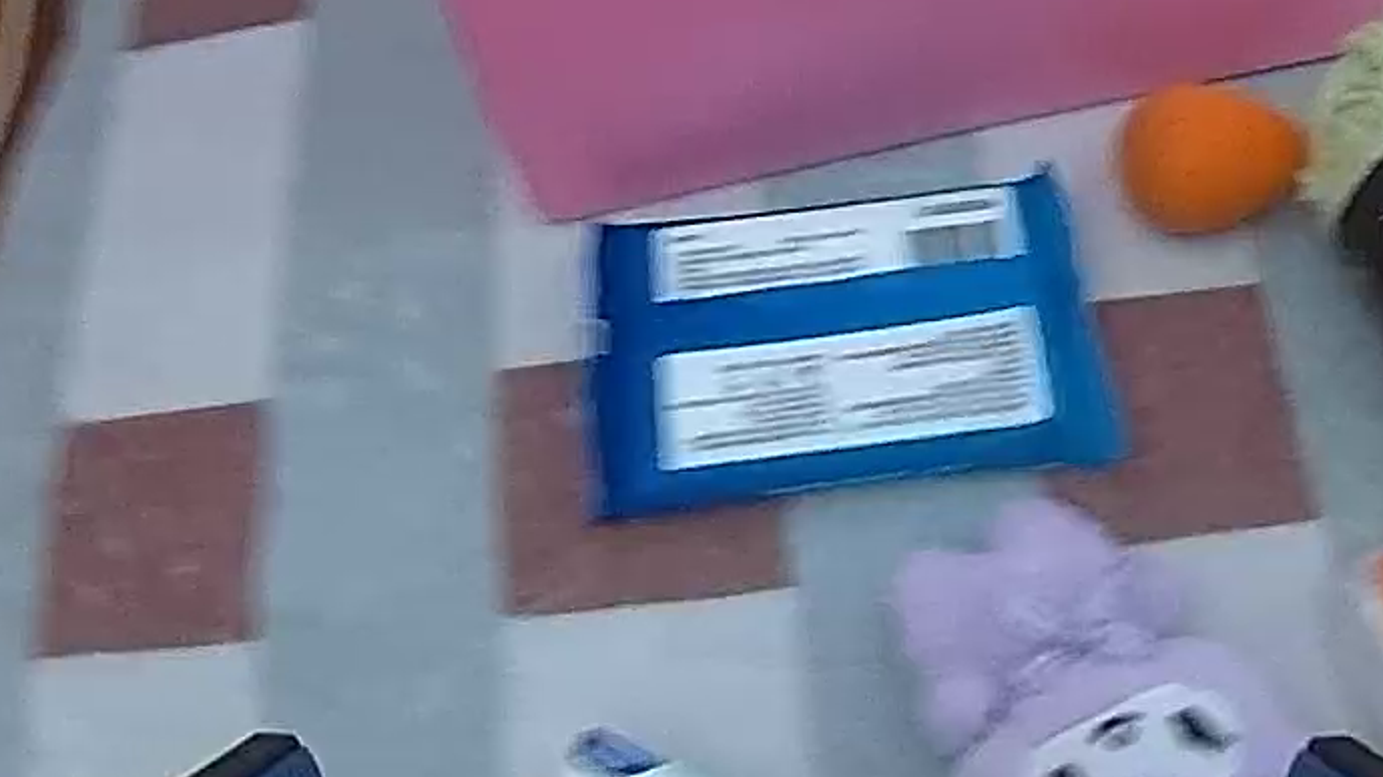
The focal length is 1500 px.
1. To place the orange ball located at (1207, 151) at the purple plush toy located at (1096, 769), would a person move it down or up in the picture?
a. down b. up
a
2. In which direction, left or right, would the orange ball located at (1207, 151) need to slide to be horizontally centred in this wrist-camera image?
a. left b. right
a
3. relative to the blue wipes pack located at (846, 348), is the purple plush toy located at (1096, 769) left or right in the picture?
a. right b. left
a
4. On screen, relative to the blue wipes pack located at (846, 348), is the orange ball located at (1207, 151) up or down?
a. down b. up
b
